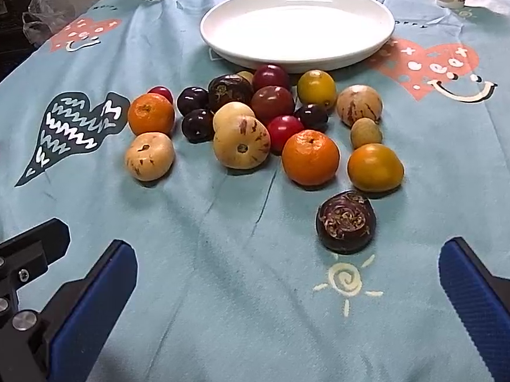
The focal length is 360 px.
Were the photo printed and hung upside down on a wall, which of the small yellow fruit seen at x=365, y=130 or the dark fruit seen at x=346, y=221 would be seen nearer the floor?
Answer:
the small yellow fruit
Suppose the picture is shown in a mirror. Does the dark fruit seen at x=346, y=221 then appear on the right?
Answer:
no
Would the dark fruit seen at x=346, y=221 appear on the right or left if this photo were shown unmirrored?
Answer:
right
